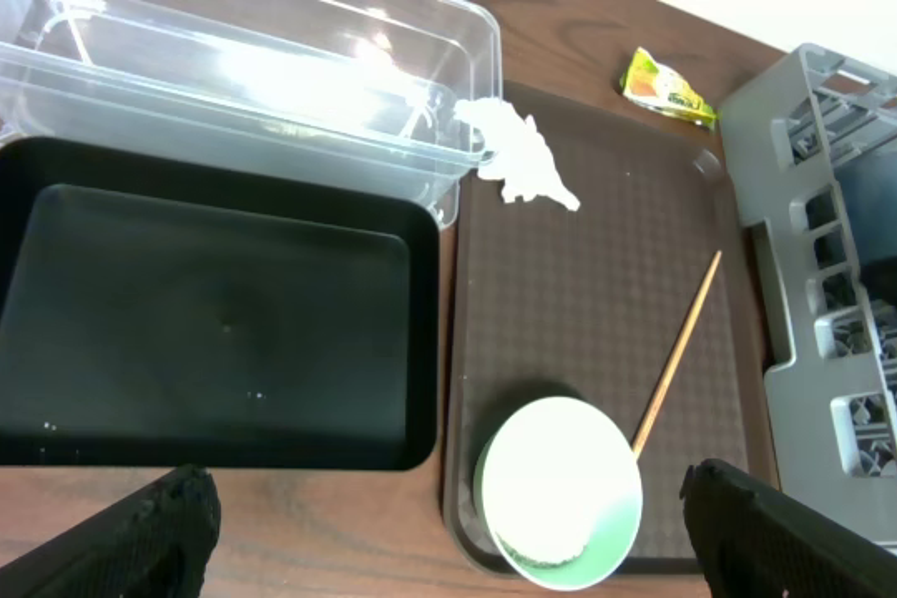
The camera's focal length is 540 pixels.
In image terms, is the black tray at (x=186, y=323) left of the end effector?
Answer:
yep
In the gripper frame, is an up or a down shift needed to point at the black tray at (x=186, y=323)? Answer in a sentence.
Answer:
To aim directly at the black tray at (x=186, y=323), the end effector must shift, in its own frame, down.
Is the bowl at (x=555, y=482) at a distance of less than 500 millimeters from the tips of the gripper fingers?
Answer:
yep
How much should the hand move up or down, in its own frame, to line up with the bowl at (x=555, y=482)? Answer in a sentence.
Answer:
The up/down offset of the bowl at (x=555, y=482) from the tool axis, in gripper coordinates, is 0.215 meters down.
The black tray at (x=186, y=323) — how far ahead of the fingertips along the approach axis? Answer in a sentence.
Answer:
Projected onto the approach axis, the distance from the fingertips to the black tray at (x=186, y=323) comes to 0.235 meters.
